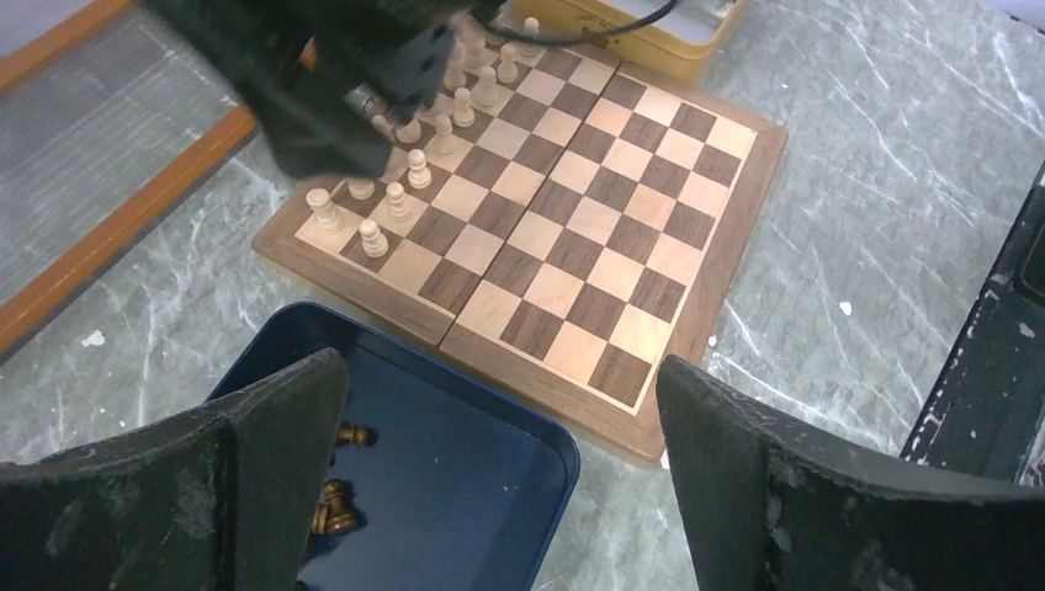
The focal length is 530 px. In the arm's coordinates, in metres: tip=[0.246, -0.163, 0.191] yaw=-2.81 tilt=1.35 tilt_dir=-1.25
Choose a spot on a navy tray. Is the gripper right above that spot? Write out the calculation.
Navy tray: at (462, 479)
Where the gripper would land: (491, 468)
Offset right in the image ~ -0.016 m
Offset up in the image ~ -0.006 m
Image right, in the arm's axes = (cos(yaw), sin(yaw)) = (cos(-2.81), sin(-2.81)) = (-0.946, -0.326)
Image up, in the arm's axes = (-sin(yaw), cos(yaw)) = (0.326, -0.946)
Move = offset right * image right + offset up * image up = -0.016 * (-0.946, -0.326) + (-0.006) * (0.326, -0.946) = (0.013, 0.011) m
Target = tip + move = (0.246, -0.163) + (0.013, 0.011) = (0.259, -0.152) m
Length of the move = sqrt(0.013**2 + 0.011**2) = 0.017 m
Lined up (within 0.02 m)? 0.017 < 0.02, so yes
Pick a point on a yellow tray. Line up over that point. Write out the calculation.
Yellow tray: at (651, 48)
Where the gripper would land: (491, 468)
Offset right in the image ~ 0.114 m
Offset up in the image ~ 0.318 m
Image right, in the arm's axes = (cos(yaw), sin(yaw)) = (cos(-2.81), sin(-2.81)) = (-0.946, -0.326)
Image up, in the arm's axes = (-sin(yaw), cos(yaw)) = (0.326, -0.946)
Move = offset right * image right + offset up * image up = 0.114 * (-0.946, -0.326) + 0.318 * (0.326, -0.946) = (-0.004, -0.338) m
Target = tip + move = (0.246, -0.163) + (-0.004, -0.338) = (0.242, -0.501) m
Length of the move = sqrt((-0.004)**2 + (-0.338)**2) = 0.338 m
Lined up before moving (within 0.02 m)? 0.338 >= 0.02, so no
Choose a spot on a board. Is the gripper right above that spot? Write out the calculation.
Board: at (589, 206)
Where the gripper would land: (491, 468)
Offset right in the image ~ 0.061 m
Offset up in the image ~ 0.174 m
Image right, in the arm's axes = (cos(yaw), sin(yaw)) = (cos(-2.81), sin(-2.81)) = (-0.946, -0.326)
Image up, in the arm's axes = (-sin(yaw), cos(yaw)) = (0.326, -0.946)
Move = offset right * image right + offset up * image up = 0.061 * (-0.946, -0.326) + 0.174 * (0.326, -0.946) = (-0.001, -0.184) m
Target = tip + move = (0.246, -0.163) + (-0.001, -0.184) = (0.245, -0.347) m
Length of the move = sqrt((-0.001)**2 + (-0.184)**2) = 0.184 m
Lined up (within 0.02 m)? 0.184 >= 0.02, so no
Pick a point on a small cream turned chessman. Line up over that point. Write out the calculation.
Small cream turned chessman: at (317, 197)
Where the gripper would land: (491, 468)
Offset right in the image ~ -0.117 m
Offset up in the image ~ 0.155 m
Image right, in the arm's axes = (cos(yaw), sin(yaw)) = (cos(-2.81), sin(-2.81)) = (-0.946, -0.326)
Image up, in the arm's axes = (-sin(yaw), cos(yaw)) = (0.326, -0.946)
Move = offset right * image right + offset up * image up = -0.117 * (-0.946, -0.326) + 0.155 * (0.326, -0.946) = (0.161, -0.108) m
Target = tip + move = (0.246, -0.163) + (0.161, -0.108) = (0.407, -0.271) m
Length of the move = sqrt(0.161**2 + (-0.108)**2) = 0.194 m
Lined up before moving (within 0.02 m)? 0.194 >= 0.02, so no
